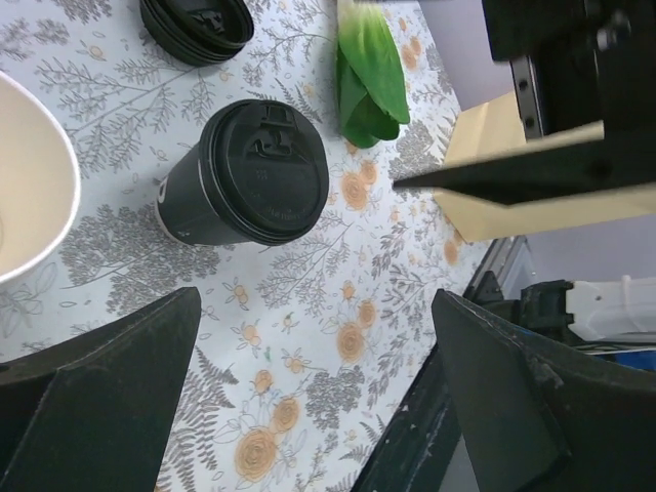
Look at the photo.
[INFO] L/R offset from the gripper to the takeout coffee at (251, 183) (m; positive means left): 0.037
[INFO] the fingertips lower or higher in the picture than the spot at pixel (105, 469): higher
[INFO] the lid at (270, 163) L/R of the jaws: left
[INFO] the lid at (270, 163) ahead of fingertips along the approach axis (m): 0.106
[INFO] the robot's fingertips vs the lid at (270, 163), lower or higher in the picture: lower
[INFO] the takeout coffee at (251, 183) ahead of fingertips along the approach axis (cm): 8.8
